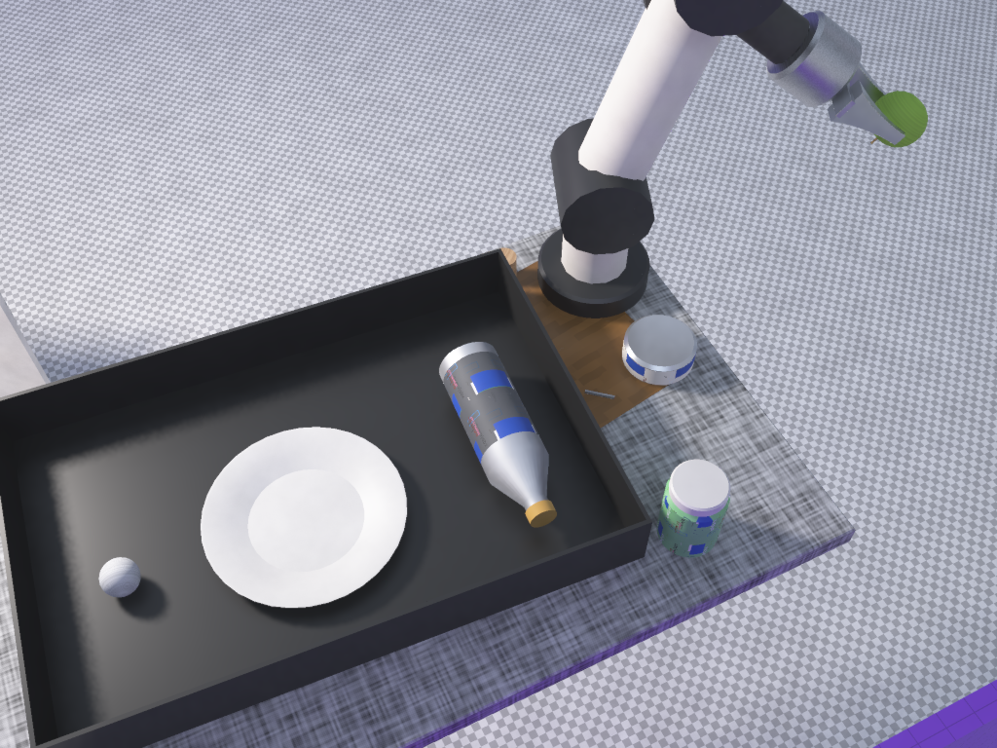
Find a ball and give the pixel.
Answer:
(120, 577)

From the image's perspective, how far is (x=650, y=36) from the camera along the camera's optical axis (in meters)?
1.040

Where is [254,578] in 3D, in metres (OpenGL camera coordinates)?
(-0.248, -0.208, -1.086)

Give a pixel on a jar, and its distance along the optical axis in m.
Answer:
(693, 508), 1.036 m

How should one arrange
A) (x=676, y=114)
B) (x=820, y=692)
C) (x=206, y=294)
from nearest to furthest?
(x=676, y=114), (x=820, y=692), (x=206, y=294)

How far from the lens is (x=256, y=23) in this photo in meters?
3.125

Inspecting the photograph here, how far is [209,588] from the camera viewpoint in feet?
3.582

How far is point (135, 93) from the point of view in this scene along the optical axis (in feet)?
9.640

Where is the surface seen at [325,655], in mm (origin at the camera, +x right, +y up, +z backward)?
(-162, -264, -1000)

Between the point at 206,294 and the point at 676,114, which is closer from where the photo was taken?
the point at 676,114

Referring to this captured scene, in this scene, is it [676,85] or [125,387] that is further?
[125,387]

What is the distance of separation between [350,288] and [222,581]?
57.91 inches

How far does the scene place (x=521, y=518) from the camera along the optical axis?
1.139 metres

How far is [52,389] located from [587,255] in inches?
24.40

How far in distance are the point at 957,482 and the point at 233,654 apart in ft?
5.423

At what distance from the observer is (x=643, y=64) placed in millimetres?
1060

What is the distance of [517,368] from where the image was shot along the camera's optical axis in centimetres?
125.9

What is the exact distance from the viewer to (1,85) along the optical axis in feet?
9.714

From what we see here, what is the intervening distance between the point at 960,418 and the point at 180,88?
2.172 metres
